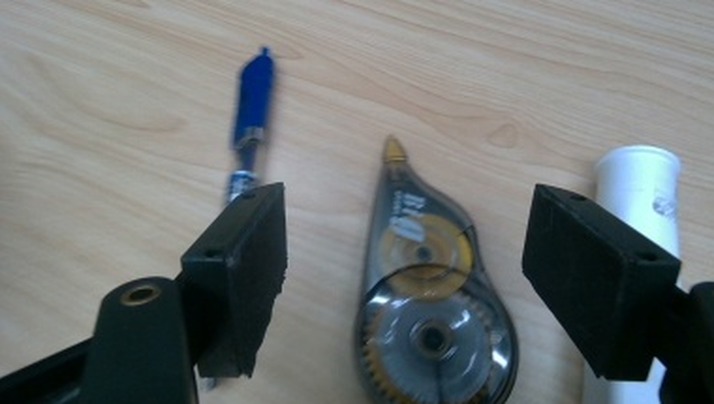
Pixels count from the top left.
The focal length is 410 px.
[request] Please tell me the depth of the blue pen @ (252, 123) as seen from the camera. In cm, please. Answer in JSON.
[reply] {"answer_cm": 17.0}
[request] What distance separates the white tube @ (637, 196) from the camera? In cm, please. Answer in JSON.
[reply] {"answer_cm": 13.2}
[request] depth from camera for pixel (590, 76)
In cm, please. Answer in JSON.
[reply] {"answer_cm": 19.2}
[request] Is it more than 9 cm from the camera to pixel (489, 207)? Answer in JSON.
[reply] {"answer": true}
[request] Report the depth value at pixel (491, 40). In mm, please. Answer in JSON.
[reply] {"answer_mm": 206}
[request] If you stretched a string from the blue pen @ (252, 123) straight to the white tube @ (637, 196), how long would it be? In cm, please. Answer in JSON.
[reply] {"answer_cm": 14.5}
